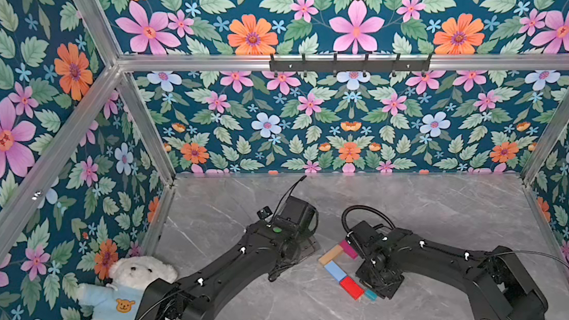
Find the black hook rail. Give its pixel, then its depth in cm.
(335, 66), 93.3 cm
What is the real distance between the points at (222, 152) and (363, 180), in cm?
45.7
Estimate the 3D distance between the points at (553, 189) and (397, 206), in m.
0.475
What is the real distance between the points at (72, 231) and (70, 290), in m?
0.131
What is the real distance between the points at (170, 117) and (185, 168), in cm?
20.6
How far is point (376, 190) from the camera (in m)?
1.192
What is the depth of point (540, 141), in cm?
115.7
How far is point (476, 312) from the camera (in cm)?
55.0
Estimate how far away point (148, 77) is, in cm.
99.7
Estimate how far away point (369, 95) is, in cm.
104.6
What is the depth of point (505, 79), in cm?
100.6
